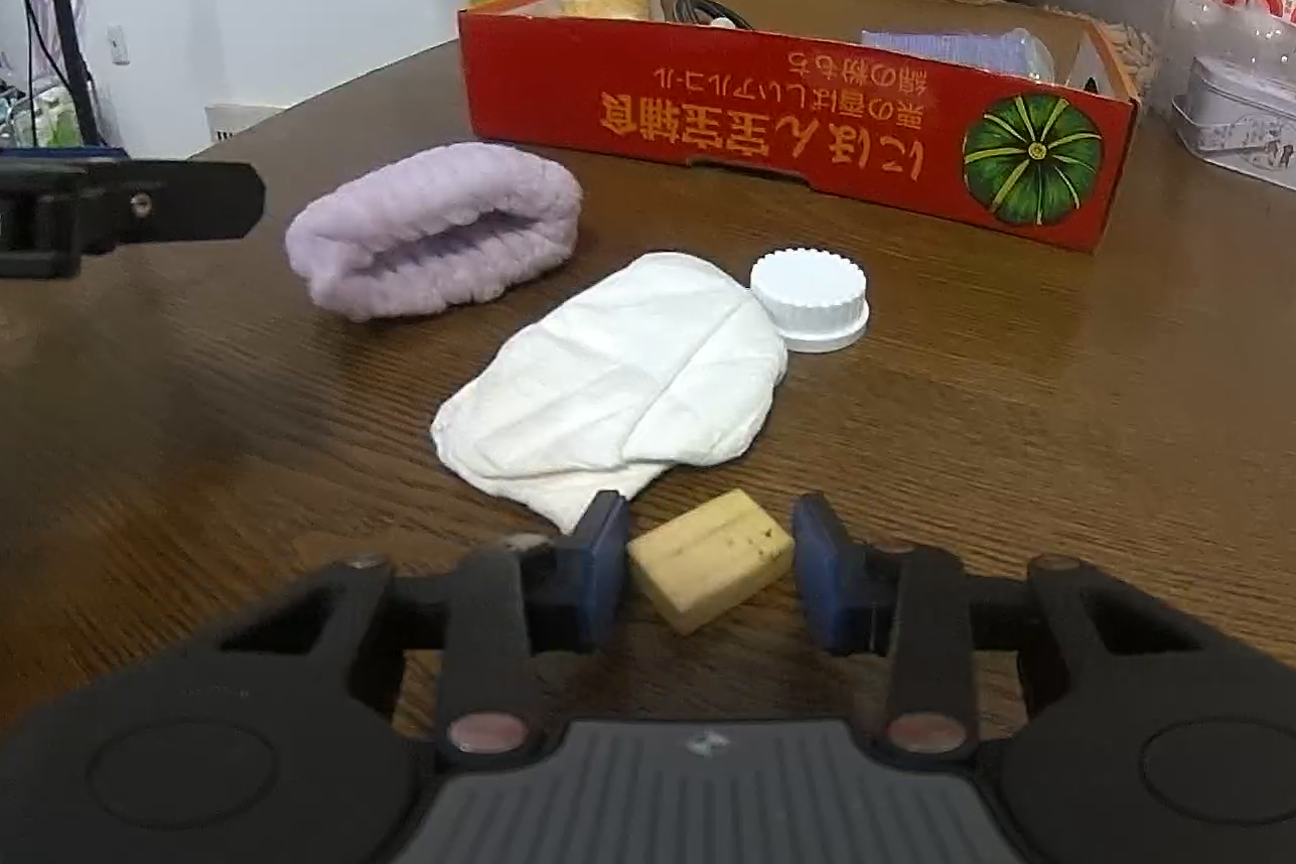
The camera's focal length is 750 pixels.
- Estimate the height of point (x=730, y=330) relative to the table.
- About 1.7 cm
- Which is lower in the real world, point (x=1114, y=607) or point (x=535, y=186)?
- Point (x=535, y=186)
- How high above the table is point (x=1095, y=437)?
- About 0.0 cm
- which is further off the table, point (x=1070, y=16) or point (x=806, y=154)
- Point (x=1070, y=16)
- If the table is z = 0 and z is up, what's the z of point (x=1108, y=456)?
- About 0.0 cm
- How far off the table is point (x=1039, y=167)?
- About 3.5 cm
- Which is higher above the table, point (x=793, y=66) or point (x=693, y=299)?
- Point (x=793, y=66)
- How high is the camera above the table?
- About 14.0 cm
